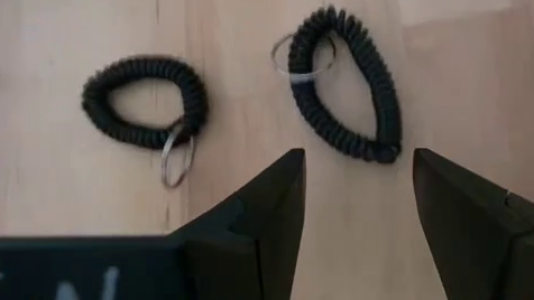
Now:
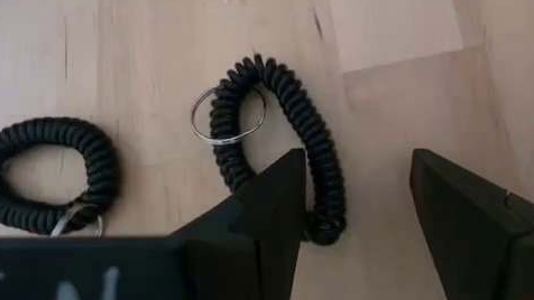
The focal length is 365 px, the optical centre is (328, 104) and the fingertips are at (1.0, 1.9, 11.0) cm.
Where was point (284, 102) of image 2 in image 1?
[353, 47]
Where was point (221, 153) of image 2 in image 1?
[296, 90]
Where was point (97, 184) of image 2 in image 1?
[191, 110]
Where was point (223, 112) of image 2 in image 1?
[300, 53]
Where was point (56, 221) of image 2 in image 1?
[162, 138]
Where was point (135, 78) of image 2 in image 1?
[219, 26]
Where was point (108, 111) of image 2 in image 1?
[195, 52]
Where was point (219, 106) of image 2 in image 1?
[296, 49]
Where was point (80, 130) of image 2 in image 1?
[175, 67]
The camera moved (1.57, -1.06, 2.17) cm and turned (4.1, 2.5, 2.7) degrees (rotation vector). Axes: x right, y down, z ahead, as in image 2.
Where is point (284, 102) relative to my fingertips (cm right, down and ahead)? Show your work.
Match in image 1: (353, 47)
Lens distortion: small
With the camera's turn undone = (353, 47) rotated by (-4.1, -2.5, -2.7) degrees = (335, 73)
Parallax in x = 335 - 284 = 51 px
Pixels from centre = 335 - 328 = 7 px
Depth = (focal length * move right - pixels from centre * move ahead) / parallax = (365 * 1.57 - 7 * 2.17) / 51 = (573.05 - 15.19) / 51 = 557.86 / 51 = 10.9 cm
Right of the camera = (x - centre x) * depth / focal length = (284 - 328) * 10.9 / 365 = -1.3 cm
Down from the camera = (y - centre y) * depth / focal length = (102 - 104) * 10.9 / 365 = -0.1 cm
From the fingertips = (right, down, depth) - fingertips = (-1.3, -0.1, 10.9) - (1.0, 1.9, 11.0) = (-2.3, -2.0, -0.1) cm
Between the fingers? no
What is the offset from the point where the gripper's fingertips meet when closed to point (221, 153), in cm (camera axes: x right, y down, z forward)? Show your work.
Match in image 1: (296, 90)
Lens distortion: small
With the camera's turn undone = (296, 90) rotated by (-4.1, -2.5, -2.7) degrees = (280, 118)
Parallax in x = 280 - 221 = 59 px
Pixels from centre = 280 - 328 = -48 px
Depth = (focal length * move right - pixels from centre * move ahead) / parallax = (365 * 1.57 - (-48) * 2.17) / 59 = (573.05 - (-104.16)) / 59 = 677.21 / 59 = 11.5 cm
Right of the camera = (x - centre x) * depth / focal length = (221 - 328) * 11.5 / 365 = -3.4 cm
Down from the camera = (y - centre y) * depth / focal length = (153 - 104) * 11.5 / 365 = 1.5 cm
From the fingertips = (right, down, depth) - fingertips = (-3.4, 1.5, 11.5) - (1.0, 1.9, 11.0) = (-4.4, -0.4, 0.5) cm
Between the fingers? maybe
